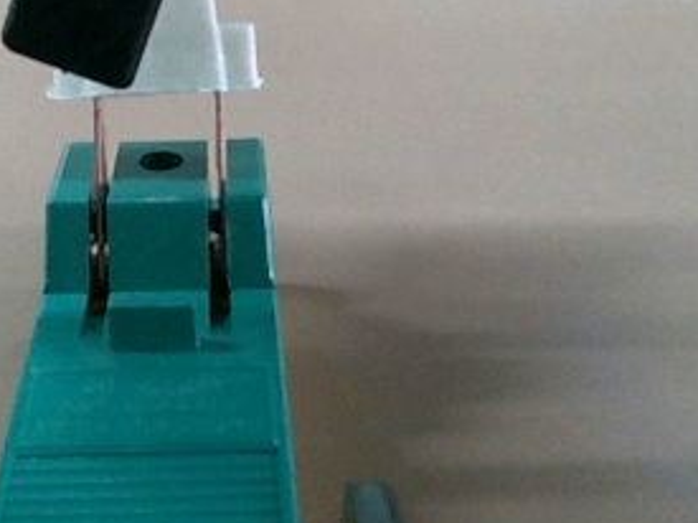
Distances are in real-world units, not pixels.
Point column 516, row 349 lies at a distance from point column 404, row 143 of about 113 mm.
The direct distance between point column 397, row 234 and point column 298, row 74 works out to 125 mm.
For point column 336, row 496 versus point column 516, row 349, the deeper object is point column 516, row 349.
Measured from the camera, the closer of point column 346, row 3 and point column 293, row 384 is point column 293, row 384.
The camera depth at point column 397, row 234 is 269 mm.
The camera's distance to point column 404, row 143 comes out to 321 mm.
